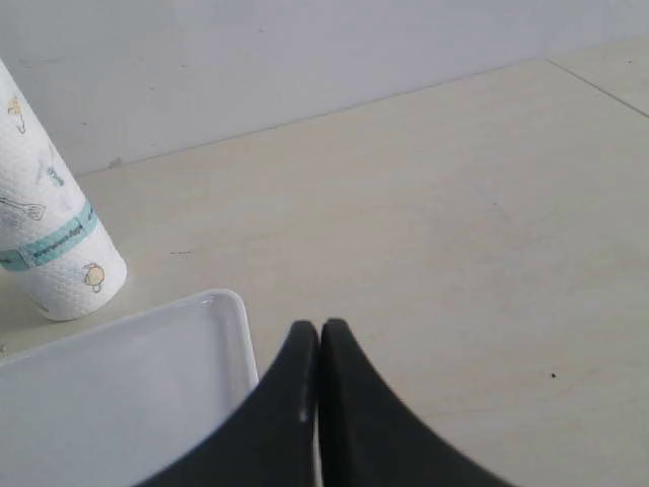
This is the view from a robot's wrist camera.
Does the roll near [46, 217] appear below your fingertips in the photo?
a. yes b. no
b
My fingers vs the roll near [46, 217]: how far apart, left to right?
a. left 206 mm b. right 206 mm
a
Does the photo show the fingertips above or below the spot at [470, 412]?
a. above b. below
a
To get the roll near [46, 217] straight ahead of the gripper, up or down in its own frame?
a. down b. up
a
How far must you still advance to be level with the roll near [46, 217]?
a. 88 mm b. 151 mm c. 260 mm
c
